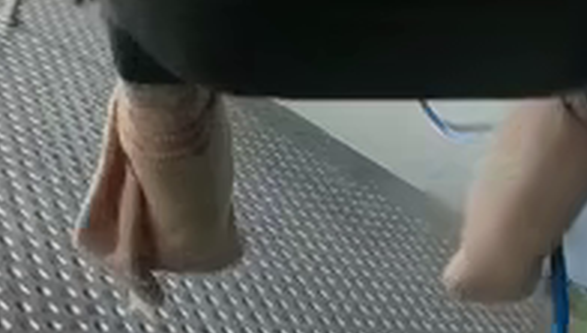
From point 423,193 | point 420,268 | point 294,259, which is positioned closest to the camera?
point 294,259

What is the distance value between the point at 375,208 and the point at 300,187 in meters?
0.078

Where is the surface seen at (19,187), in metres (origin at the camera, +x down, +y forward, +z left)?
(0.014, 0.595, 0.178)

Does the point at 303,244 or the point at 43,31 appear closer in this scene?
the point at 303,244

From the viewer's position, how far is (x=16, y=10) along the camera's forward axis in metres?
0.779

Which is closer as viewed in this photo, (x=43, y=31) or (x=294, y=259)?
(x=294, y=259)

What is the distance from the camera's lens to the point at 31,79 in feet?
2.356

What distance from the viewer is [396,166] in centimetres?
93.2

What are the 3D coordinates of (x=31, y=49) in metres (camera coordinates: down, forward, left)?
(-0.097, 0.759, 0.217)

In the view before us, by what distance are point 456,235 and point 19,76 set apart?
0.411 meters

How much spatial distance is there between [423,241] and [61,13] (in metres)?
0.391

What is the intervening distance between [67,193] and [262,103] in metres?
0.311

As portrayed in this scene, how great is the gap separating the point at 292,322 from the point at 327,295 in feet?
0.186

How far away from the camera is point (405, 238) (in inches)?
31.16

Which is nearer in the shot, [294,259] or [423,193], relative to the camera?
[294,259]

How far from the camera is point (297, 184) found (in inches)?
30.82

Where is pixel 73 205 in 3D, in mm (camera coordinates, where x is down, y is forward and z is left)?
(26, 605, 146)

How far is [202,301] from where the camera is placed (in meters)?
0.584

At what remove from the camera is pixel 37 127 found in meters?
0.663

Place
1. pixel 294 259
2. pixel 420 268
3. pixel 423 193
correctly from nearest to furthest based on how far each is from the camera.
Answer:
1. pixel 294 259
2. pixel 420 268
3. pixel 423 193

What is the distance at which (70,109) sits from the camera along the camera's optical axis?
70.8 cm

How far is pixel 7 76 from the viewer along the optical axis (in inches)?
27.74

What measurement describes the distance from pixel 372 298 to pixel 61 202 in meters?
0.241
